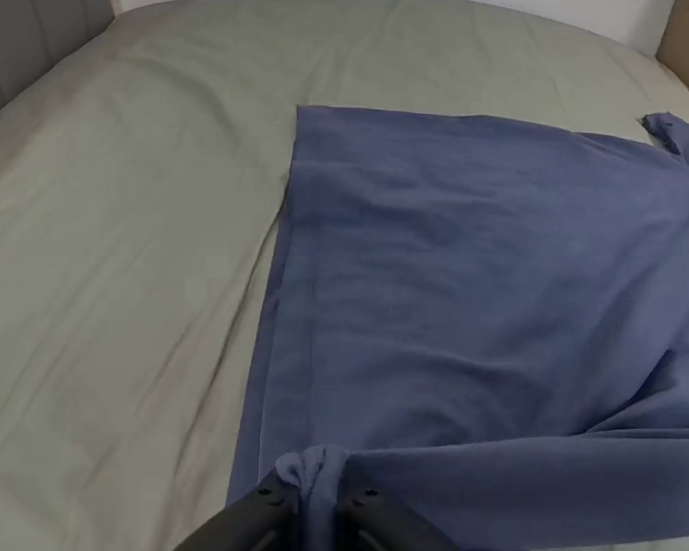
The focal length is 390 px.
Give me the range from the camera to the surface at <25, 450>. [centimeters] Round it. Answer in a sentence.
In camera coordinates, the surface at <25, 450> has a depth of 15 centimeters.
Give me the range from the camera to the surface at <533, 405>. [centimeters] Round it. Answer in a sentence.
In camera coordinates, the surface at <533, 405> has a depth of 17 centimeters.
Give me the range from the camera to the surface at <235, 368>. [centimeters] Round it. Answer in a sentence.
In camera coordinates, the surface at <235, 368> has a depth of 19 centimeters.
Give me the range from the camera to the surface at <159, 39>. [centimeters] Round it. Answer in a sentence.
In camera coordinates, the surface at <159, 39> has a depth of 54 centimeters.
